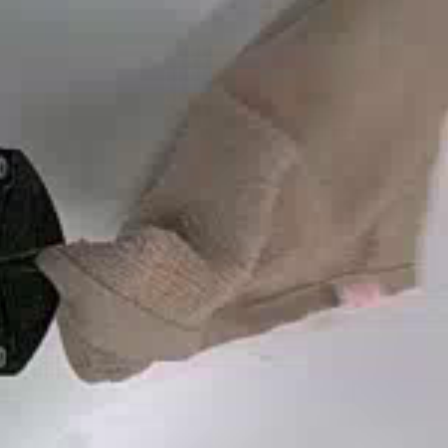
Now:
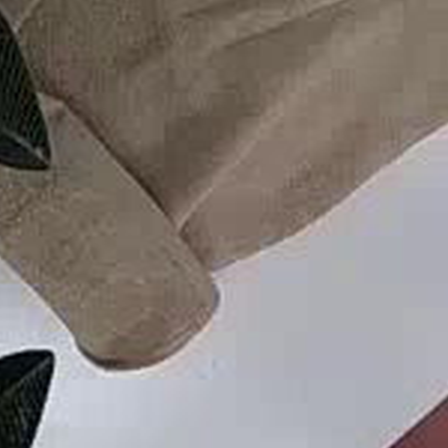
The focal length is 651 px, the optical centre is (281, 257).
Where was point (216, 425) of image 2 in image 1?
[293, 426]
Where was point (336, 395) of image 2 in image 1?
[443, 372]
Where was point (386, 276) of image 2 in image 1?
out of view
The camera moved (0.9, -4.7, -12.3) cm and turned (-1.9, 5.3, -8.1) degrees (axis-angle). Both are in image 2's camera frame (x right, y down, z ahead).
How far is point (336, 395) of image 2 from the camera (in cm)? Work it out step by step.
Match in image 1: (443, 372)
Lens distortion: small
Without the rotation = (443, 372) rotated by (1.9, -5.3, 8.1) degrees = (364, 365)
Disparity in y = 365 − 395 = -30 px
Pixels from centre = 365 − 257 = 108 px
Depth = (focal length × move down − pixels from centre × move ahead) ÷ disparity = (651 × (-4.7) − 108 × (-12.3)) ÷ (-30) = (-3059.7 − (-1328.4)) ÷ (-30) = -1731.3 ÷ (-30) = 57.7 cm
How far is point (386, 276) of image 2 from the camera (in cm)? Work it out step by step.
Match in image 1: out of view, so can't triangulate
Estimated depth ≈ 52.2 cm
